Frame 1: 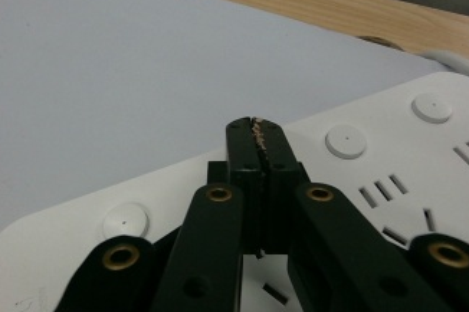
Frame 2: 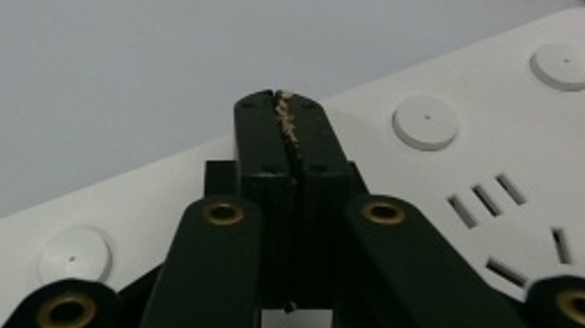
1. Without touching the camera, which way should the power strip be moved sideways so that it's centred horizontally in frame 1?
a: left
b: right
a
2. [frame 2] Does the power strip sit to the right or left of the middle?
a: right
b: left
a
